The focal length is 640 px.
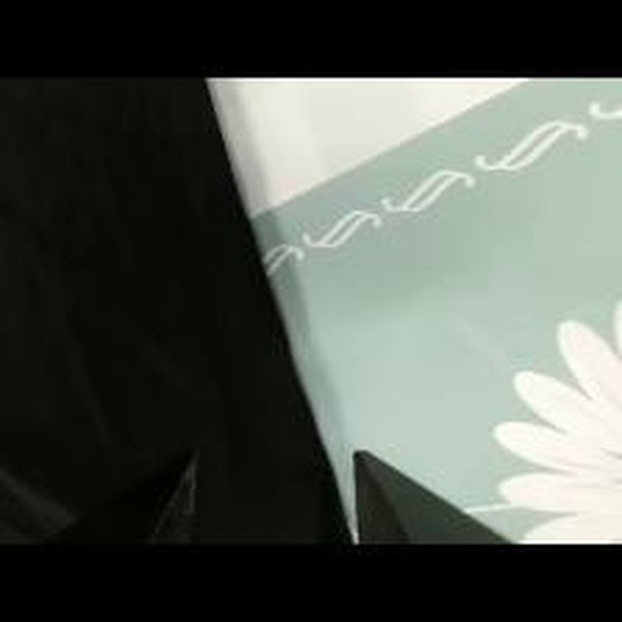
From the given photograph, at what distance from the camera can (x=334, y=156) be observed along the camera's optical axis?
0.238m

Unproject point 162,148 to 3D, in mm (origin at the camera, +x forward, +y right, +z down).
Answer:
(267, -45, -83)

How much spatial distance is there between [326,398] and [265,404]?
0.026m

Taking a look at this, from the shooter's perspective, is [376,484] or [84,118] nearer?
[376,484]

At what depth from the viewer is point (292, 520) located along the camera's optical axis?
27.7 centimetres

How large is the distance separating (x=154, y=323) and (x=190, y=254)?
0.036m

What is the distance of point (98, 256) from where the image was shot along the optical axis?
29.1cm

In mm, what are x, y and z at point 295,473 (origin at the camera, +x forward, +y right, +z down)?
(274, 11, 55)

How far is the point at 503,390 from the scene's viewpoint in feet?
0.738

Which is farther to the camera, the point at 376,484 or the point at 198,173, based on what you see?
the point at 198,173

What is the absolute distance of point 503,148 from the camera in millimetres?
204

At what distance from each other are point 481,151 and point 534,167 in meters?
0.018

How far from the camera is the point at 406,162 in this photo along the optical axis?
223 mm

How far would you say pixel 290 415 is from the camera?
0.271 meters

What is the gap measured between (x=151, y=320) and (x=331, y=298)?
0.084 metres

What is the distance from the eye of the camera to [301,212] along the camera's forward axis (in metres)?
0.252

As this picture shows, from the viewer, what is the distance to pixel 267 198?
25.9cm

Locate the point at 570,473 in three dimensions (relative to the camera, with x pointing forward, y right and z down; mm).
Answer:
(219, 103, 44)

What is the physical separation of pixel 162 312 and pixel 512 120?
0.517 ft

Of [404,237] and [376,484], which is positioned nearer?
[376,484]
